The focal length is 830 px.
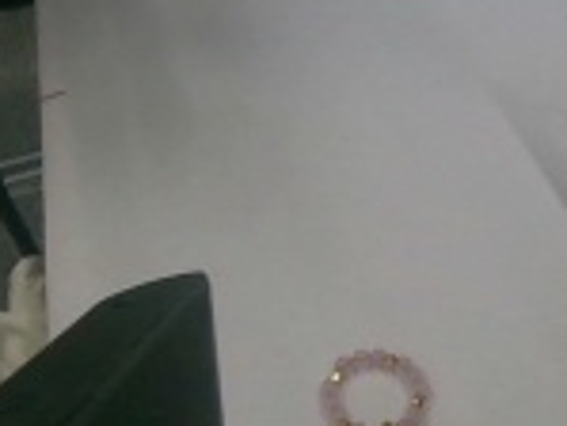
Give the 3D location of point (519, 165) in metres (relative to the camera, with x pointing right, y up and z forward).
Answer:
(0.074, 0.015, 0.254)

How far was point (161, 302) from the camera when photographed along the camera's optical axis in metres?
0.092

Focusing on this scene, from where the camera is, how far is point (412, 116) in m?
0.279

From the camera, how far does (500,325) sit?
214 millimetres

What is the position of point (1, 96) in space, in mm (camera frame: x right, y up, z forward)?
(-401, 168, 1336)

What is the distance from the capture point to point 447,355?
0.693ft

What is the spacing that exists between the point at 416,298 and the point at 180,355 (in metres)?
0.145

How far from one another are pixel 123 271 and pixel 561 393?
13.1cm

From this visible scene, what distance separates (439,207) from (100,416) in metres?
0.186

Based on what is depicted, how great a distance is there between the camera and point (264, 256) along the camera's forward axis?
24.8 cm

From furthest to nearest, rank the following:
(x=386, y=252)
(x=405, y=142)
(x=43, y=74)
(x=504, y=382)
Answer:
(x=43, y=74) > (x=405, y=142) > (x=386, y=252) > (x=504, y=382)

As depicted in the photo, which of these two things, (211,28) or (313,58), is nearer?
(313,58)

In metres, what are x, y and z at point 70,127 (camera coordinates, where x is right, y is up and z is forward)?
(-0.071, 0.029, 0.307)

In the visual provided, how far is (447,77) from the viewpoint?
290 mm

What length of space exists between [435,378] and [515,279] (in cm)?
3.9

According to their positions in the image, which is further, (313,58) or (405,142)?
(313,58)

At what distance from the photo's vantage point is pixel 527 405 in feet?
0.644

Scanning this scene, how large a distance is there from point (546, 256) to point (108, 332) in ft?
0.548

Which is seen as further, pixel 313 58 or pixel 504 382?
pixel 313 58

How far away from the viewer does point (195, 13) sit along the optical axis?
0.345 m

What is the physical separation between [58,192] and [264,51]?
0.090 metres

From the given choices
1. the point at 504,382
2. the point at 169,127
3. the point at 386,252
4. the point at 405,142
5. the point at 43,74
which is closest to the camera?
the point at 504,382

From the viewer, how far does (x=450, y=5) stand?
1.050 ft
